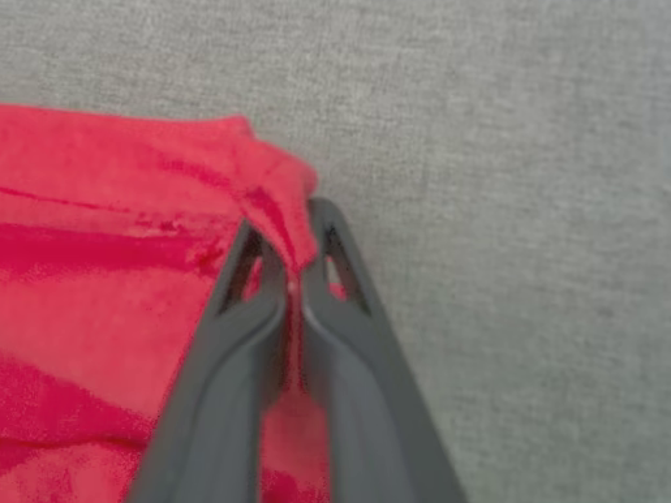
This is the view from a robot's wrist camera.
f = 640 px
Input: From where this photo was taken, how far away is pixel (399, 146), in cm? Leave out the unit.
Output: 16.9
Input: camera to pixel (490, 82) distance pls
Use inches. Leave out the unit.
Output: 6.8
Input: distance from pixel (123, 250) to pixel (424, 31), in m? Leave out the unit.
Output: 0.104
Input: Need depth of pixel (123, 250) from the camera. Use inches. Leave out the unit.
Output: 5.3
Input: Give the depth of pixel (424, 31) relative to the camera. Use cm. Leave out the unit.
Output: 17.8
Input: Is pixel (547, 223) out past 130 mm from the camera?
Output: yes
